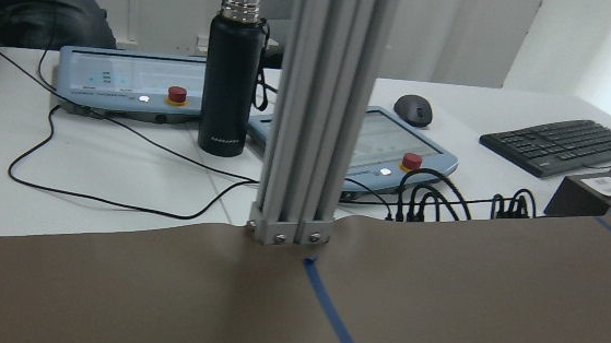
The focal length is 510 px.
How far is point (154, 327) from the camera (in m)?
0.34
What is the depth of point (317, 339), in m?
0.35
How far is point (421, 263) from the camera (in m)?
0.45
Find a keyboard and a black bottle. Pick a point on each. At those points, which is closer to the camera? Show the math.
Keyboard: pixel (553, 149), depth ≈ 99.3 cm
Black bottle: pixel (237, 31), depth ≈ 64.5 cm
Compare the depths: 64.5 < 99.3
Answer: black bottle
